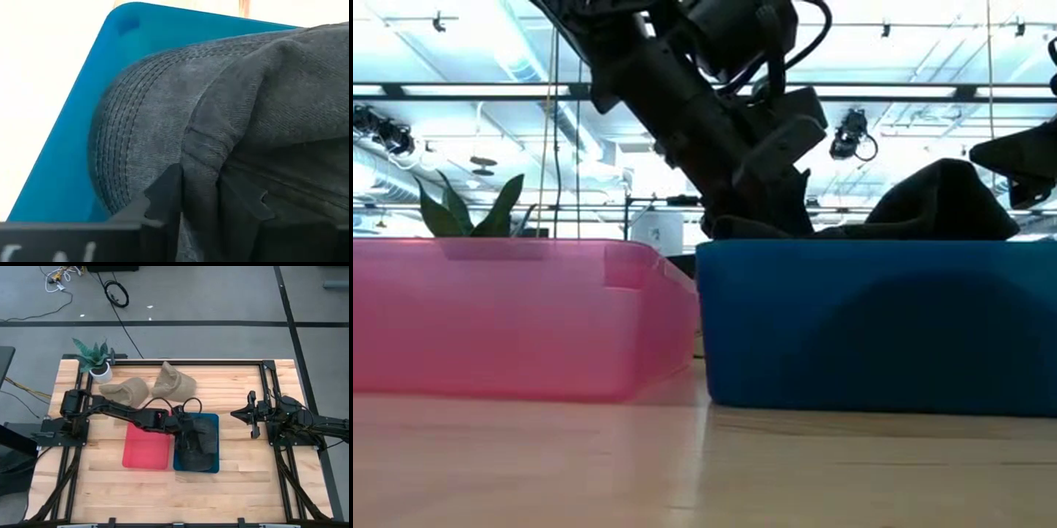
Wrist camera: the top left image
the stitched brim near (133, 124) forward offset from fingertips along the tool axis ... 0.014m
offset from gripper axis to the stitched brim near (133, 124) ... left: 0.031m, then up: 0.020m
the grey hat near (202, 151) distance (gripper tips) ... 0.022m
